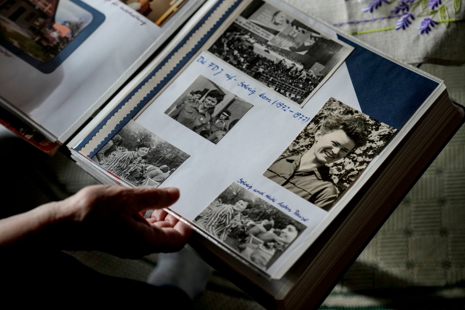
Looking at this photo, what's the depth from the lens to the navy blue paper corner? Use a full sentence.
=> The navy blue paper corner appears at a camera distance of 60.7 cm.
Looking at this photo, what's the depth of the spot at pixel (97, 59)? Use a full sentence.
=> The camera sees the spot at pixel (97, 59) at a depth of 67.5 cm.
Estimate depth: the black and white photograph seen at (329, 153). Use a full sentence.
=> Relative to the camera, the black and white photograph seen at (329, 153) sits at a depth of 57.5 cm.
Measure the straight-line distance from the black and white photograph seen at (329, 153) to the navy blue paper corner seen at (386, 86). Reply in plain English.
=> Straight-line distance, the black and white photograph seen at (329, 153) to the navy blue paper corner seen at (386, 86): 11.4 cm.
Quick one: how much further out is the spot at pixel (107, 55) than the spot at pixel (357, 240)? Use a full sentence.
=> Depth-wise, the spot at pixel (107, 55) exceeds the spot at pixel (357, 240) by 9.4 cm.
